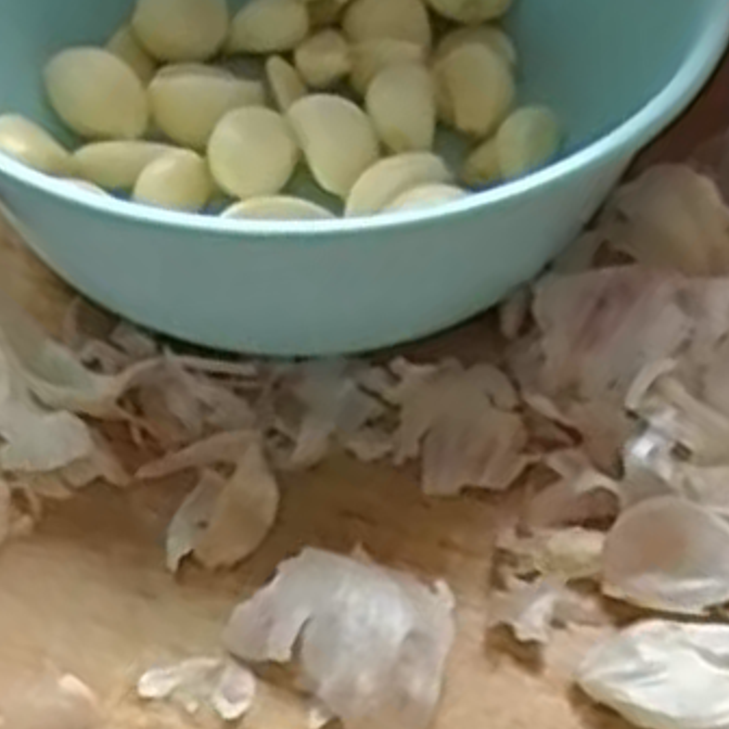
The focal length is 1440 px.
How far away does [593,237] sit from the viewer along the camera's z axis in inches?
14.22

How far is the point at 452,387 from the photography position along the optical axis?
1.134ft

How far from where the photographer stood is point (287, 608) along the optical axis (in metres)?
0.305

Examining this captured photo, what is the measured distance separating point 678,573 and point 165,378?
0.125 meters

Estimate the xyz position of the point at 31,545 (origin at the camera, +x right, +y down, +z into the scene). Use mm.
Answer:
(-77, 42, 328)

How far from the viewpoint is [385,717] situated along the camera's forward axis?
11.56 inches

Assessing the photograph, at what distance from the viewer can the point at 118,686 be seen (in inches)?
11.98

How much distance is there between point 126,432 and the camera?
34.4cm

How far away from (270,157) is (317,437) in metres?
0.079

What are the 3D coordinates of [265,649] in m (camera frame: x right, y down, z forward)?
(-0.021, 0.061, 0.305)

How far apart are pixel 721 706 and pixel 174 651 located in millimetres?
115

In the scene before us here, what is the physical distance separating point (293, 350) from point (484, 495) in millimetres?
58

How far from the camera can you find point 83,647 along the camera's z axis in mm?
311

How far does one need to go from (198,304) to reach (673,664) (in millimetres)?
132

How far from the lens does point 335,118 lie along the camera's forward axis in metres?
0.380

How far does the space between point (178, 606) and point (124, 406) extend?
5.4cm

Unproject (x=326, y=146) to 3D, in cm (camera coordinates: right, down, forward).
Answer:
(-1.0, -5.6, 37.8)

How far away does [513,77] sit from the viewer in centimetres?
39.0
